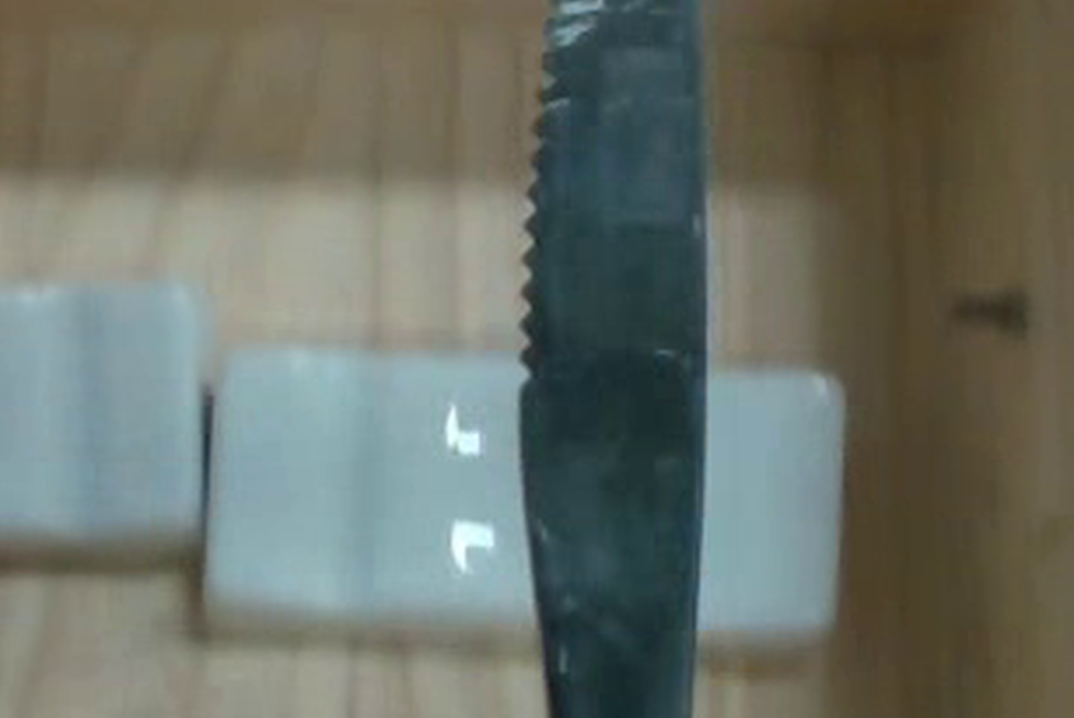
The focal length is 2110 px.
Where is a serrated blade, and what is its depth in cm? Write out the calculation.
Location: (631, 380)
Endpoints: (530, 337), (708, 337)
Span in pixels = 708 − 530 = 178 px
True span ≈ 1.4 cm
Depth = focal length × true span ÷ span in pixels = 2110 × 1.4 ÷ 178 = 16.6 cm
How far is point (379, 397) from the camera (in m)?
0.35
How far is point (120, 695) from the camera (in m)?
0.36
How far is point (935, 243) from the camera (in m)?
0.37
